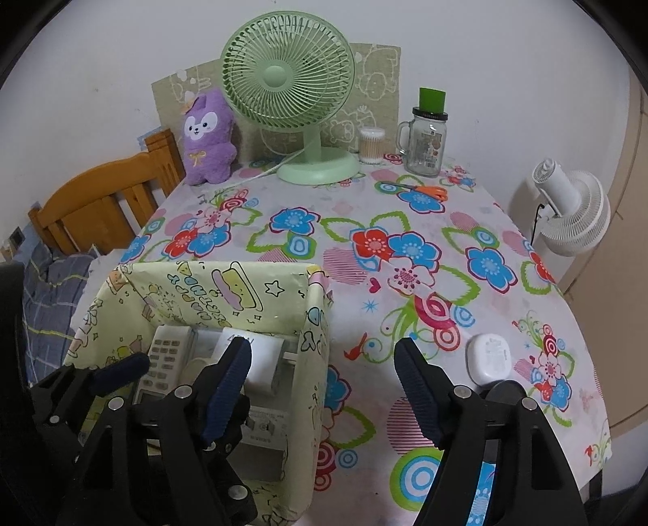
Camera distance of the surface at (375, 70), in cm? Leave out the unit.
Answer:
40.2
Depth of the surface at (264, 164) from the viewer, in cm? Leave out the unit.
Answer:
53.6
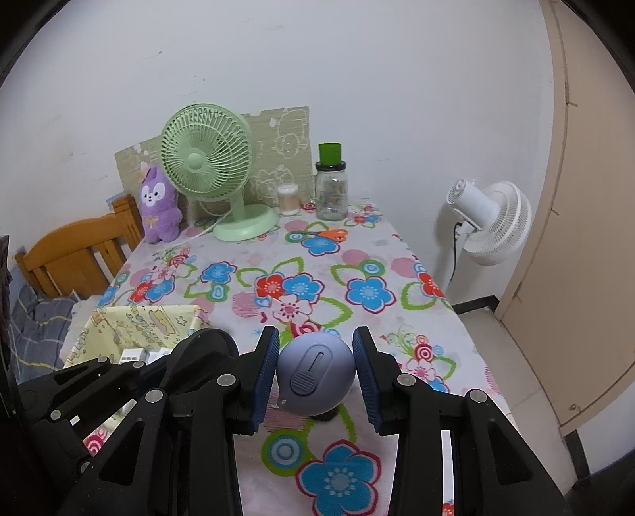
Camera distance of the surface at (243, 275), in cm? Leave out the unit.
Answer:
44.5
Depth of the surface at (517, 243) from the viewer, in cm? Leave out the unit.
Answer:
50.3
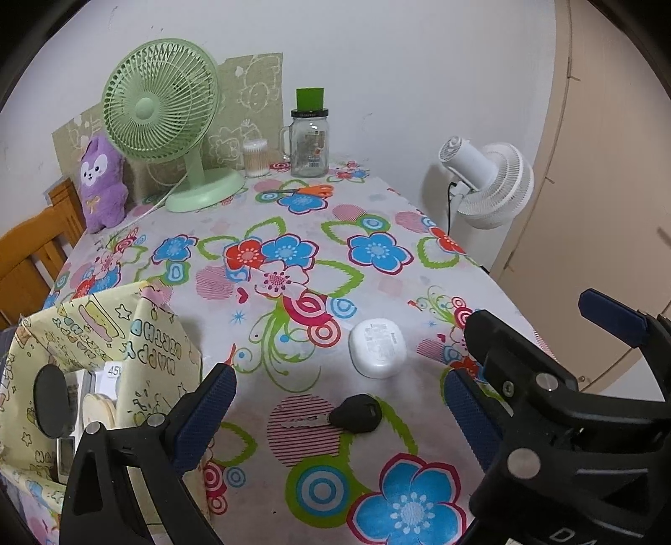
Camera distance of the surface at (151, 421), in cm? Leave out the unit.
Answer:
6.5
Depth of the surface at (496, 267) from the viewer, in cm? Leave out the unit.
Answer:
119.6
